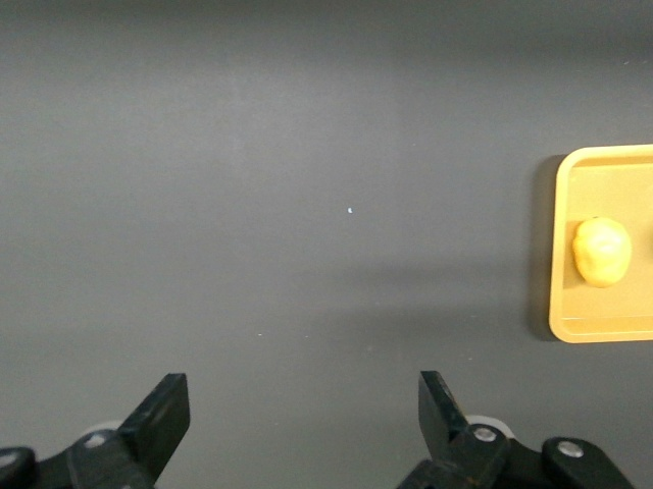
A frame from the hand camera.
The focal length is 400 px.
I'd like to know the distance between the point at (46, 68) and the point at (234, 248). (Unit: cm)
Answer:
33.5 cm.
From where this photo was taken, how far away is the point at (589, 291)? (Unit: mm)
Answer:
553 mm.
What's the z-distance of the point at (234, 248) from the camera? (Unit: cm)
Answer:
55.1 cm.
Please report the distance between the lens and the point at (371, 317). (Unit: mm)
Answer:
567 mm.
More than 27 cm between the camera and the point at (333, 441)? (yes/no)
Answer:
Yes.
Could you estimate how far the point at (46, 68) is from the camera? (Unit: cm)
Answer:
51.2 cm.
